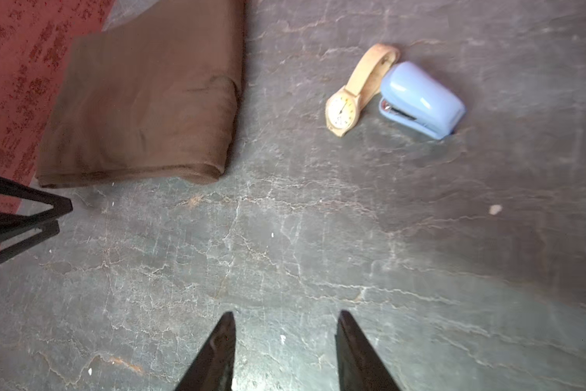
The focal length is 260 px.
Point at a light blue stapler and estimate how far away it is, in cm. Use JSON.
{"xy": [419, 104], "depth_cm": 18.5}
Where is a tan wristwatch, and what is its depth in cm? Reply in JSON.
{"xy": [344, 105], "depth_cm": 22.7}
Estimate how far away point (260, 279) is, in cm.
23.8
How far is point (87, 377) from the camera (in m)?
0.293
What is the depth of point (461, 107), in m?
0.183
